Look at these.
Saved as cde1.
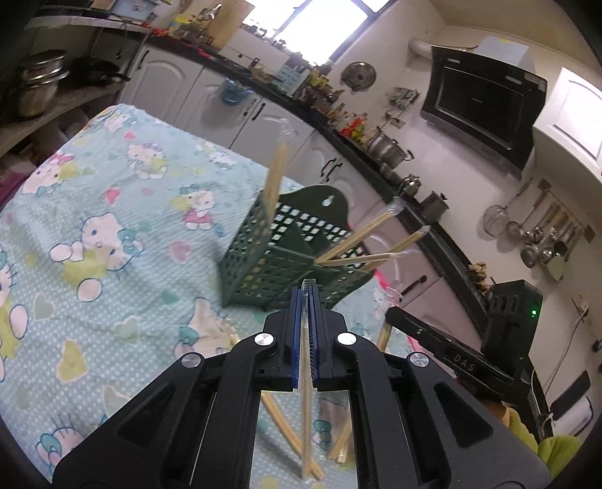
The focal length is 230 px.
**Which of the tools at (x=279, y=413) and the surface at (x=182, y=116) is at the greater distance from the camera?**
the surface at (x=182, y=116)

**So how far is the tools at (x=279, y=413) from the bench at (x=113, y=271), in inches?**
about 8.9 inches

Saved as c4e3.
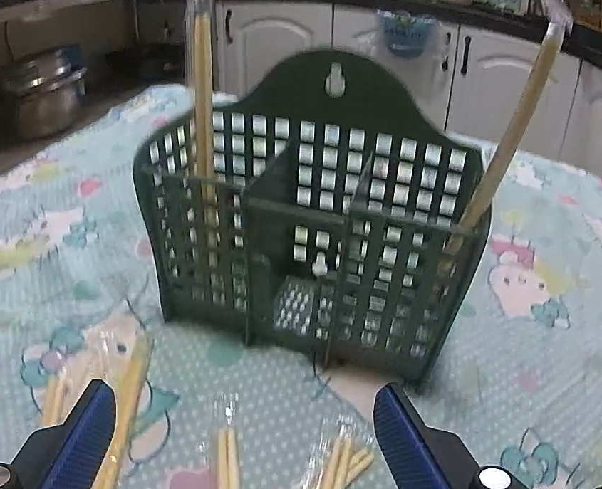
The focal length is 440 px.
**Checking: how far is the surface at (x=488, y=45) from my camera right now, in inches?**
about 46.4 inches

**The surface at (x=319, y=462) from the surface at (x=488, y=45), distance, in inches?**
about 53.5 inches

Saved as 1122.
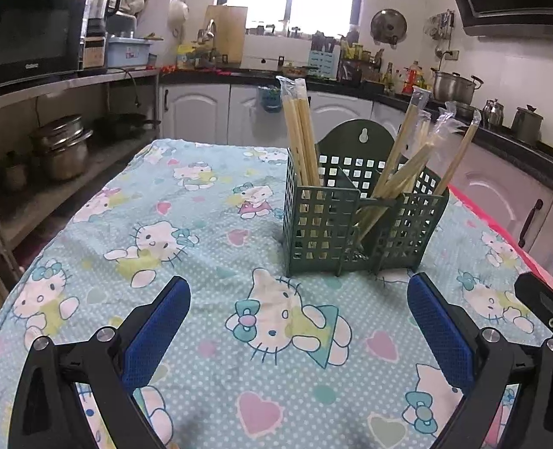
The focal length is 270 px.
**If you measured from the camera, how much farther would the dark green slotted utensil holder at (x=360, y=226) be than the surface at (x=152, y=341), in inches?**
about 7.8 inches

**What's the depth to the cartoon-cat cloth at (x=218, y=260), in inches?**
about 11.7 inches

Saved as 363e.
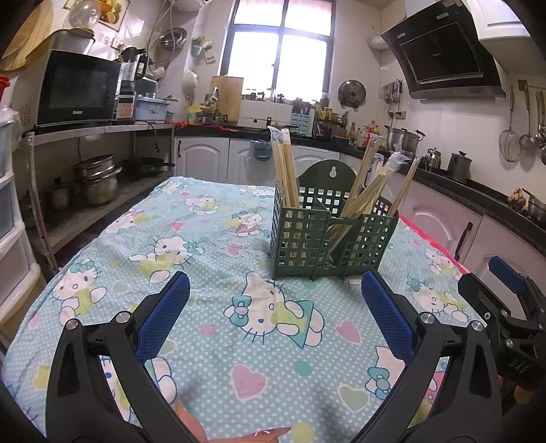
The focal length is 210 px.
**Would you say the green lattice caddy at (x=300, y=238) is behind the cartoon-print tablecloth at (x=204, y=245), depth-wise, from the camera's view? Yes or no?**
no

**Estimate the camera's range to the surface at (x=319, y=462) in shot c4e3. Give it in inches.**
about 7.7 inches

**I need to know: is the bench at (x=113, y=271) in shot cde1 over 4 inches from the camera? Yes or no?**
yes

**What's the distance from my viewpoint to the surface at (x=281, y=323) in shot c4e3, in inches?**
about 10.6 inches

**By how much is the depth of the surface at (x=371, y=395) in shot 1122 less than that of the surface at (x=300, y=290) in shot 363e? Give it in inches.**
3.7 inches

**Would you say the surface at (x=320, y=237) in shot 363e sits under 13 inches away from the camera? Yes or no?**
yes

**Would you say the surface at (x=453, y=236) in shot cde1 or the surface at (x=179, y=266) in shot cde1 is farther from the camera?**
the surface at (x=453, y=236) in shot cde1

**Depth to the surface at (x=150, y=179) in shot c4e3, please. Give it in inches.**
about 8.6 inches

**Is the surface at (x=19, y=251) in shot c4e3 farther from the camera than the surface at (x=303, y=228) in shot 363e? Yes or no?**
yes

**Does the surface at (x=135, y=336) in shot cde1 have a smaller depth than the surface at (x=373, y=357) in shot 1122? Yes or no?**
yes

